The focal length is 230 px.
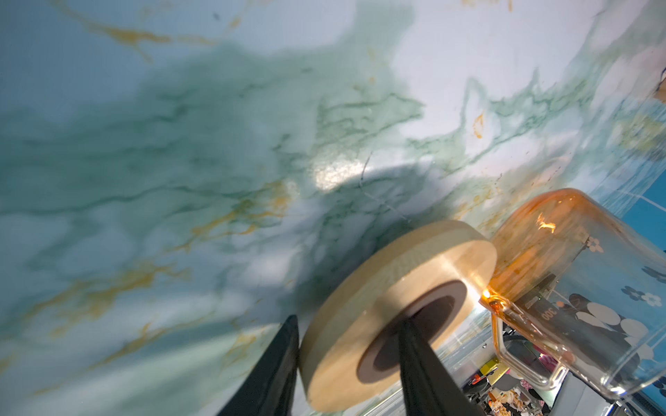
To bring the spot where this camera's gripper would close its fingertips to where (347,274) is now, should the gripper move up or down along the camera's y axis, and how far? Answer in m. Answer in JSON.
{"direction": "up", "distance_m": 0.017}

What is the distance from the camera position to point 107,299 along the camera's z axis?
5.8 cm

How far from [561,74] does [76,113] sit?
0.534ft

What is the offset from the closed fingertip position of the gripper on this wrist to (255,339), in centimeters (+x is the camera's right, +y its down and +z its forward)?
(-3.7, 0.5, 0.2)

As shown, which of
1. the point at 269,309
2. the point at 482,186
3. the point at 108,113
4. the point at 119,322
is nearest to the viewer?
the point at 108,113

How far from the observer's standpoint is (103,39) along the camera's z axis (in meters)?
0.037

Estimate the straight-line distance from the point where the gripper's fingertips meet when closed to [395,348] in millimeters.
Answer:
24

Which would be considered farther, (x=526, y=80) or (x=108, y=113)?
(x=526, y=80)

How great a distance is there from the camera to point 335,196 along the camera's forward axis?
0.254ft

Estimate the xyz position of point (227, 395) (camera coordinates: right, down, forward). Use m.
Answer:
(-0.056, 0.087, 0.107)

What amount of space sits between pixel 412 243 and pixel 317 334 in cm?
4.1

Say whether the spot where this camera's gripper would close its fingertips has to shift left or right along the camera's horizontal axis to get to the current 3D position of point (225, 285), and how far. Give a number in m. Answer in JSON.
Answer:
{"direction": "left", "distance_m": 0.038}

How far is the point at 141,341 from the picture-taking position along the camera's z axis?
0.227ft

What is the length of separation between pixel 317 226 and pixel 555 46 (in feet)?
0.379

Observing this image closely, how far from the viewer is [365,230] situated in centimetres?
9.5

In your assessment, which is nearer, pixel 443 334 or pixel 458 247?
pixel 458 247

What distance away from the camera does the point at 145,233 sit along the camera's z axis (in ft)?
0.179

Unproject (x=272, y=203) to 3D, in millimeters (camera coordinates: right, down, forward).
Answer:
(-22, 3, 67)

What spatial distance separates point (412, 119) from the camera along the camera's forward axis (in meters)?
0.077

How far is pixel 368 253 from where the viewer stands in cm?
10.4

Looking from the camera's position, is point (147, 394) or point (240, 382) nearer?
point (147, 394)

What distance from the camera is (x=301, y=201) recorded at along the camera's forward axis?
72mm

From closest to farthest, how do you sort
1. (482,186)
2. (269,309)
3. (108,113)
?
(108,113) < (269,309) < (482,186)

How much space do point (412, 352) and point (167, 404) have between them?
0.312 feet

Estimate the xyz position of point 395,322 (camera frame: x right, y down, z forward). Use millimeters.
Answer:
(18, 44, 86)

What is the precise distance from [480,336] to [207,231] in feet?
1.510
